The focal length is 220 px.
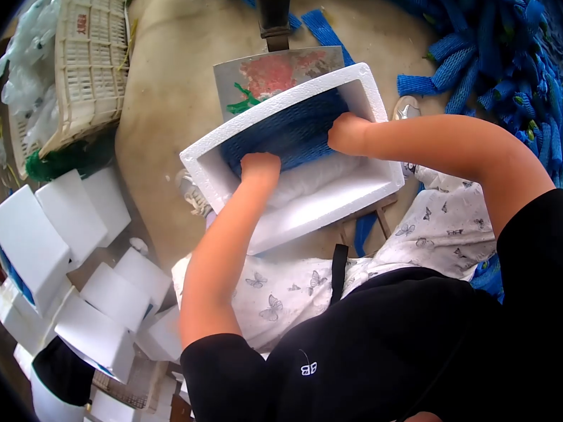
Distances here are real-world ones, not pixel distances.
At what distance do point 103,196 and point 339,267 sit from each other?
670 mm

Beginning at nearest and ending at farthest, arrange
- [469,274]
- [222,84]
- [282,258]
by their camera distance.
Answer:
[469,274] → [222,84] → [282,258]

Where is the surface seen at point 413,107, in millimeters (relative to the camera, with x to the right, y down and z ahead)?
(347, -272, 456)

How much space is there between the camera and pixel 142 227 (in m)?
0.699

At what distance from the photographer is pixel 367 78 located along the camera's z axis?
270 millimetres

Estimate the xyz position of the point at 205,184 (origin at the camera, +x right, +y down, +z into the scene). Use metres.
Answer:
(-0.126, -0.043, 0.347)

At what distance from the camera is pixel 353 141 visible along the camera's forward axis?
0.316 m

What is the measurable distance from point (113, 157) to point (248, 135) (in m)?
0.477

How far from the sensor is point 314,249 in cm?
73.9

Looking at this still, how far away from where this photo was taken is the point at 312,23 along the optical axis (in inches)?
15.23

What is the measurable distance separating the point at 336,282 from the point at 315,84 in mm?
359

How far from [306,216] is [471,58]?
2.165 ft

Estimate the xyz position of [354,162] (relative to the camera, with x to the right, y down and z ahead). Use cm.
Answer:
(15.2, -10.1, 43.5)

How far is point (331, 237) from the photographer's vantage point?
2.293ft

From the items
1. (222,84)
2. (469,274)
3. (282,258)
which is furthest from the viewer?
(282,258)

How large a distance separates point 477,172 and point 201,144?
0.361 m

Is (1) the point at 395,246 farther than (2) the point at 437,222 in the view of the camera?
Yes

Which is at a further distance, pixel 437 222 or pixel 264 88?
pixel 264 88

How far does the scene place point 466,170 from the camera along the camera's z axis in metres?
0.154

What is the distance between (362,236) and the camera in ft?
2.150

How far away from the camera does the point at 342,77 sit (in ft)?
0.887

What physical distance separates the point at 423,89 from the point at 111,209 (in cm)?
100.0
